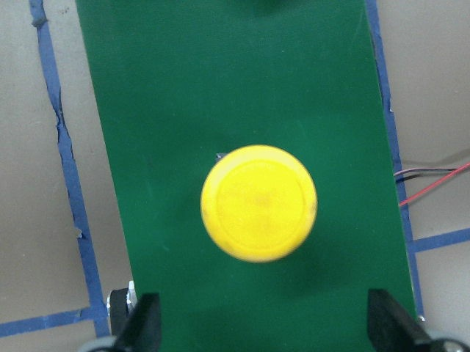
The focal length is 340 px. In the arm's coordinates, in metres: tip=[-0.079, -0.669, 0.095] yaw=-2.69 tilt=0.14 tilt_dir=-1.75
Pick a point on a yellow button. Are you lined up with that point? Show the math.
Yellow button: pixel (258, 197)
Going straight down, the gripper lands at: (254, 283)
Offset right in the picture: about -0.003 m
Offset up in the picture: about 0.049 m
Picture right, in the arm's axes = (cos(yaw), sin(yaw)) = (cos(-2.69), sin(-2.69)) = (-0.900, -0.436)
Picture up, in the arm's axes = (-sin(yaw), cos(yaw)) = (0.436, -0.900)
Move = offset right * picture right + offset up * picture up = -0.003 * (-0.900, -0.436) + 0.049 * (0.436, -0.900) = (0.024, -0.043) m
Goal = tip + move = (-0.079, -0.669) + (0.024, -0.043) = (-0.055, -0.712) m
Length of the move = sqrt(0.024^2 + (-0.043)^2) = 0.049 m
Lined up (within 0.02 m)? 0.049 >= 0.02, so no
